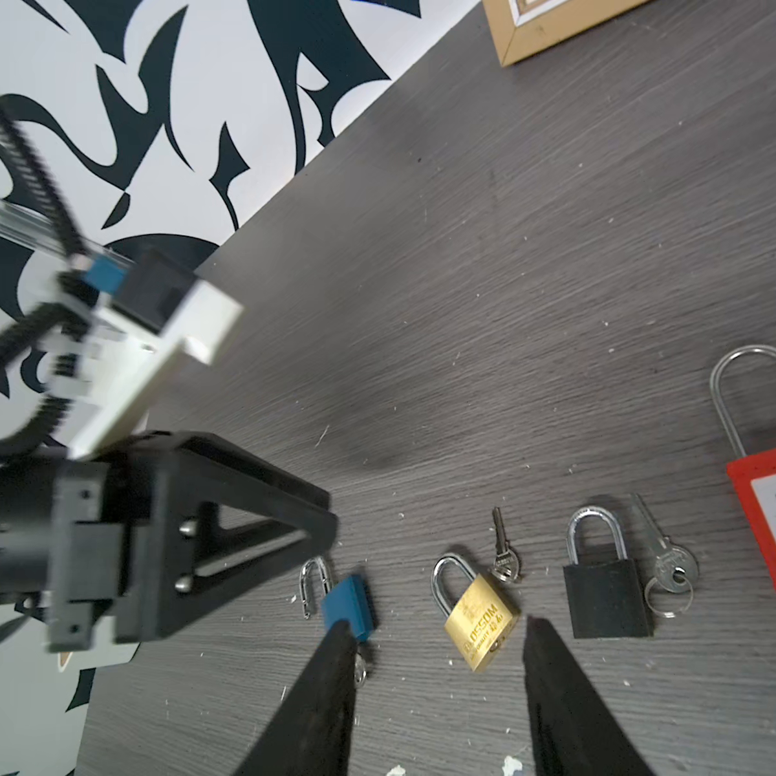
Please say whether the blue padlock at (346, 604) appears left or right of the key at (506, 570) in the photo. left
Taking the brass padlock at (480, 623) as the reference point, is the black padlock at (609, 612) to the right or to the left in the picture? right
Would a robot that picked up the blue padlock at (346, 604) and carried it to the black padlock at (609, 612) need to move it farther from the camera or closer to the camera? closer
